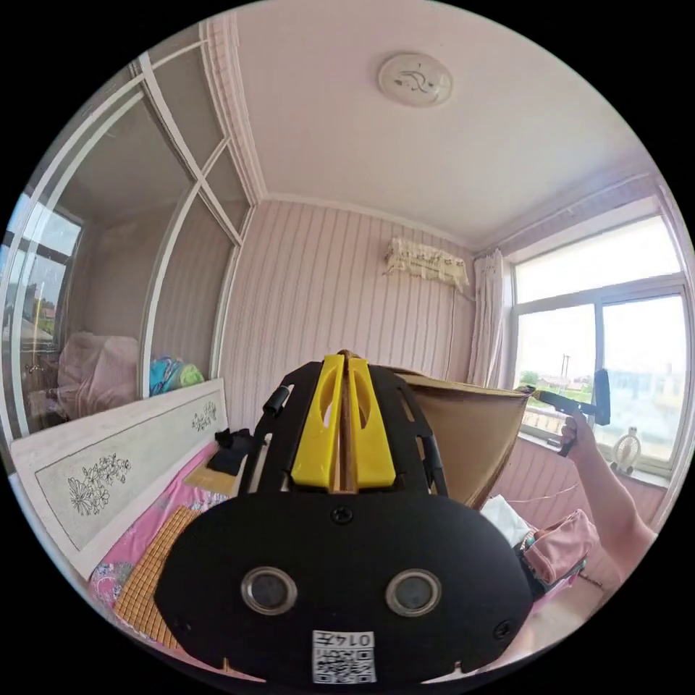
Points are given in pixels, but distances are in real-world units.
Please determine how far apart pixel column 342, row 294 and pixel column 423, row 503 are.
188.4 cm.

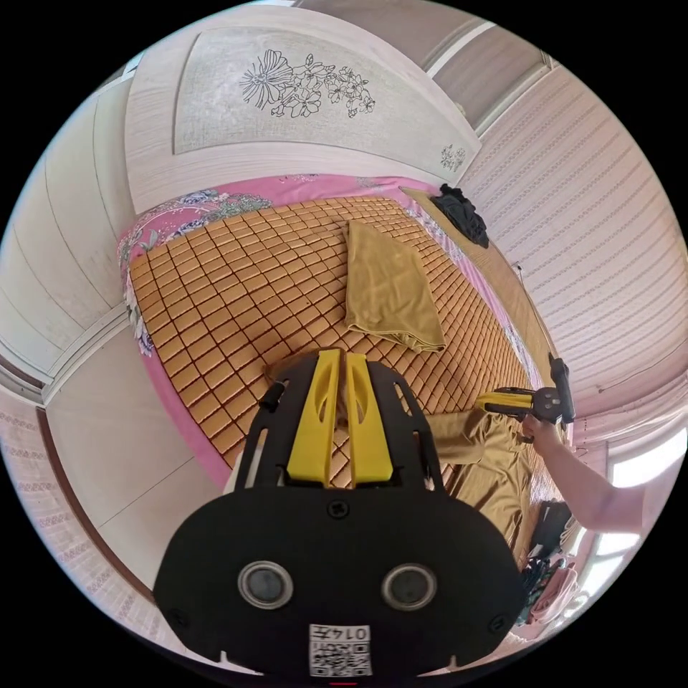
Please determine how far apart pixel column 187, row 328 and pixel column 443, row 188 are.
167.2 cm.

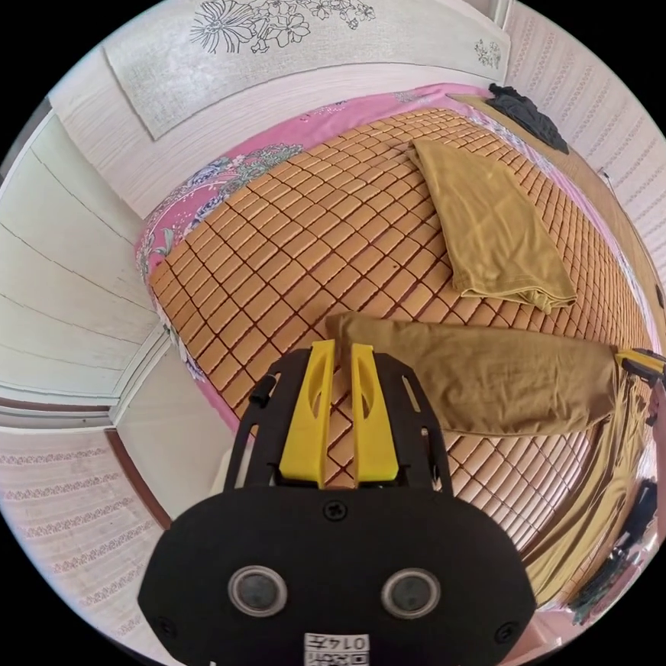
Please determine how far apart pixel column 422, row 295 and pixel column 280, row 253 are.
17.5 cm.

